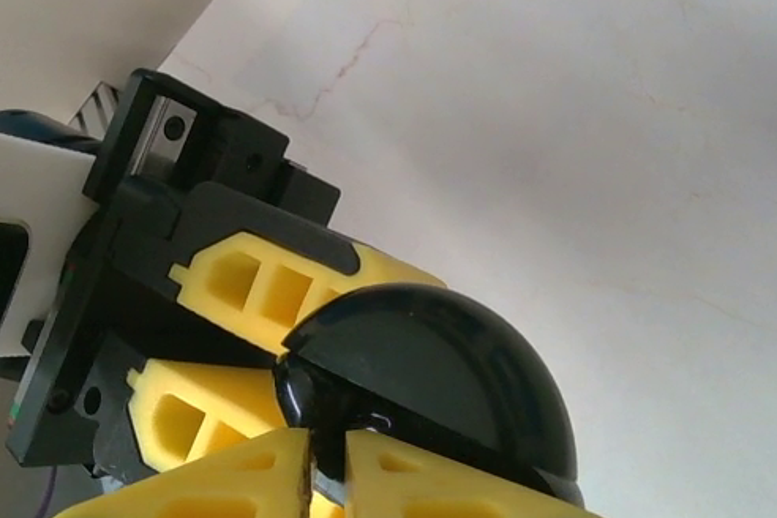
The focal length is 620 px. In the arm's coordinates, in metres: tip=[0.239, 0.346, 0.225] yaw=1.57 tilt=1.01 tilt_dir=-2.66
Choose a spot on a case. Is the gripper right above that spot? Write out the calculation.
Case: pixel (449, 362)
Spot straight below the gripper: (635, 477)
Offset right in the picture ≈ 0.022 m (measured parallel to the ground, though from here the point appears left of the landing spot)
Offset up in the picture ≈ 0.012 m
Picture right, in the arm's axes = (cos(yaw), sin(yaw)) = (cos(1.57), sin(1.57)) = (0.001, 1.000)
Picture up, in the arm's axes = (-sin(yaw), cos(yaw)) = (-1.000, 0.001)
Move = offset right × picture right + offset up × picture up = 0.022 × (0.001, 1.000) + 0.012 × (-1.000, 0.001) = (-0.012, 0.022) m
New position = tip + move = (0.239, 0.346) + (-0.012, 0.022) = (0.227, 0.368) m
Distance to move = √((-0.012)² + 0.022²) = 0.025 m
Lined up (within 0.02 m)? 0.025 ≥ 0.02, so no
